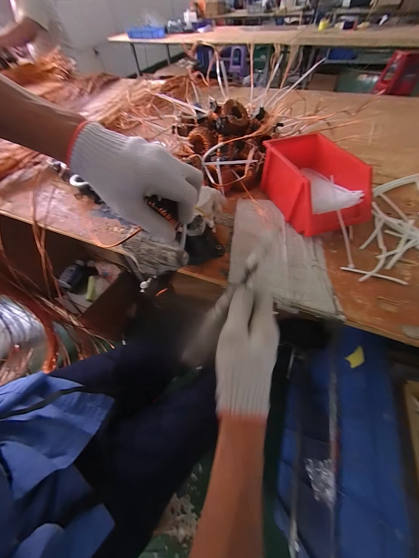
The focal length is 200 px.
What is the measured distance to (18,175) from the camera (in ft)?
1.997

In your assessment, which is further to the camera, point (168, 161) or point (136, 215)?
point (136, 215)

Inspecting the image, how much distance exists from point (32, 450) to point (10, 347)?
3.491ft

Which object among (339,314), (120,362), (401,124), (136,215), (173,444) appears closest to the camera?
(136,215)

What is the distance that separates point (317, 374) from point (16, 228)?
1186 millimetres

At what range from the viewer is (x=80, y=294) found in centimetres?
96.3

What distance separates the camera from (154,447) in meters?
0.389

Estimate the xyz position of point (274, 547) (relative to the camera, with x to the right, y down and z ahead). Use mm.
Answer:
(218, 904, 662)

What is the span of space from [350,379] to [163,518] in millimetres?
878

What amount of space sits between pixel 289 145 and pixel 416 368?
56.8cm

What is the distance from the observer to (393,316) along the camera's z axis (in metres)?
0.335

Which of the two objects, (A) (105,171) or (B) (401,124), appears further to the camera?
(B) (401,124)

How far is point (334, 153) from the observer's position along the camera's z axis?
1.472 ft

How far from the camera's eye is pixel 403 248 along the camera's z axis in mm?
406

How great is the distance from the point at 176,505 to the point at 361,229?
113.5 centimetres

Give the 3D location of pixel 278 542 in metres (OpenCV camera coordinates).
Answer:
(0.233, 0.887, 0.661)

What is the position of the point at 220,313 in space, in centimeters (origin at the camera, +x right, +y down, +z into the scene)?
(1.5, 4.7, 26.7)

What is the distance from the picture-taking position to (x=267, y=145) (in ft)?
1.505

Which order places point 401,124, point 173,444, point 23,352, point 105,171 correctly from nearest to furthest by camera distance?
point 105,171 < point 173,444 < point 401,124 < point 23,352

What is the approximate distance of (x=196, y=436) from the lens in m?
0.403

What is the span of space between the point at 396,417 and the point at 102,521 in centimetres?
52.9

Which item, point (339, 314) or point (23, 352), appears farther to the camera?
point (23, 352)

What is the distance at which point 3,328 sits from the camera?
105.3cm
